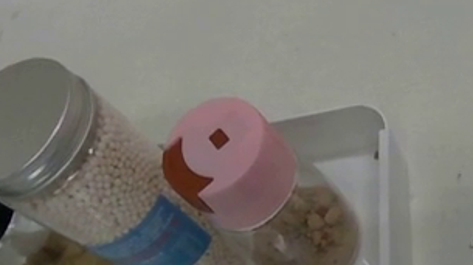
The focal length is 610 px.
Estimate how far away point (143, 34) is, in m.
0.469
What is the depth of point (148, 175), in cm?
26.5
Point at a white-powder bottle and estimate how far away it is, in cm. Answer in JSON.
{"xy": [37, 141], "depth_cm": 22.1}
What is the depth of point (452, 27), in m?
0.366
